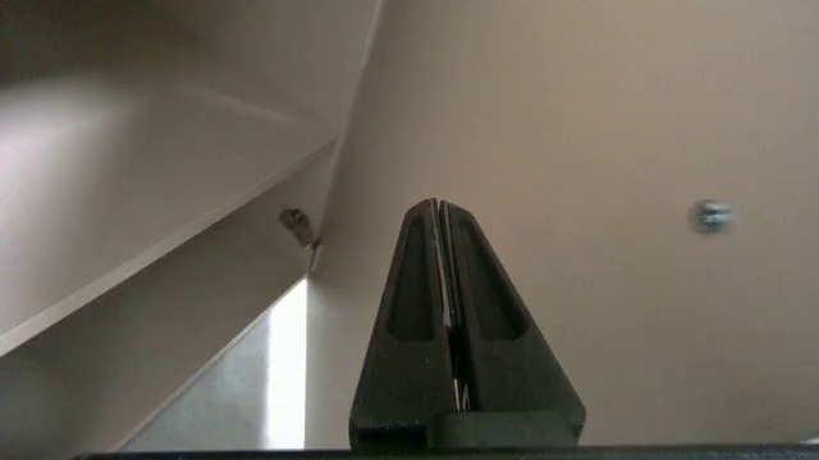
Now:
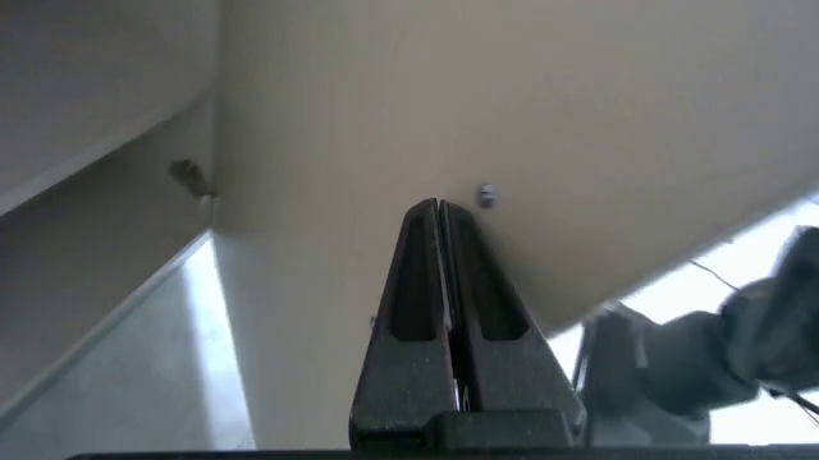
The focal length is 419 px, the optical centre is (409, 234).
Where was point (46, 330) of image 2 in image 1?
[159, 364]
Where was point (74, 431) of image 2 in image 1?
out of view
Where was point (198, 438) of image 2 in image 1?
out of view
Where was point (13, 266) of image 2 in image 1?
[138, 299]
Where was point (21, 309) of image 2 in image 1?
[140, 342]
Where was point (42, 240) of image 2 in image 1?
[164, 277]
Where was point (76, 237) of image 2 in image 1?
[191, 276]
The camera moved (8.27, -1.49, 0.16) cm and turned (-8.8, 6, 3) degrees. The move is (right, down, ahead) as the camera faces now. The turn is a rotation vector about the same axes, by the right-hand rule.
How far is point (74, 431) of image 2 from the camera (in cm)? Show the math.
In image 1: out of view, so can't triangulate
Depth by eye ≈ 55.7 cm
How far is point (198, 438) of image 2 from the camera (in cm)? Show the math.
In image 1: out of view, so can't triangulate
Depth by eye ≈ 61.9 cm
